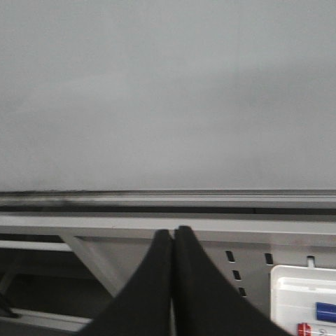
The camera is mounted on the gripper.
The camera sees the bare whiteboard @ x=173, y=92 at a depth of 21.9 cm.
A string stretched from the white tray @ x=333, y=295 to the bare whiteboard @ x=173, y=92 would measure 26.4 cm.
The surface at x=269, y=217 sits 31.2 cm from the camera.
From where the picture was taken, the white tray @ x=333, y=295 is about 33.8 cm away.
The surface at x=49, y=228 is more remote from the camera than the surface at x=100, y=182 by 8.0 cm.
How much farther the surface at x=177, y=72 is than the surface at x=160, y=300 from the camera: 13.5 cm.
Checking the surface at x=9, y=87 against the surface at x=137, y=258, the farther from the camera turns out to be the surface at x=137, y=258.
